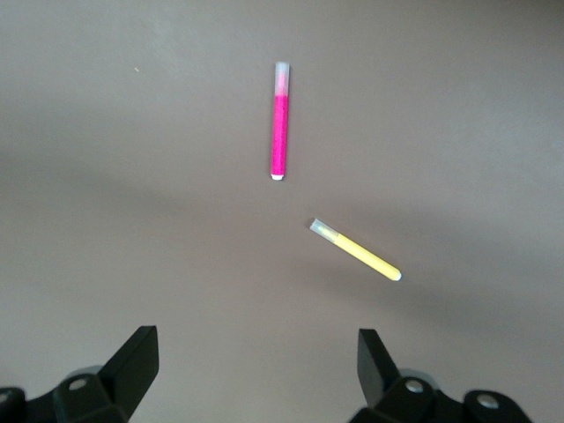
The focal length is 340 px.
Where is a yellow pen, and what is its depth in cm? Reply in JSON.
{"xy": [318, 226], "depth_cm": 43.3}
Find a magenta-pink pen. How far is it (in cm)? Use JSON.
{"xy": [283, 68], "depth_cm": 38.3}
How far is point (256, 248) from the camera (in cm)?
45.1
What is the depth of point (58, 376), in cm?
53.1
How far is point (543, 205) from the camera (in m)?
0.407
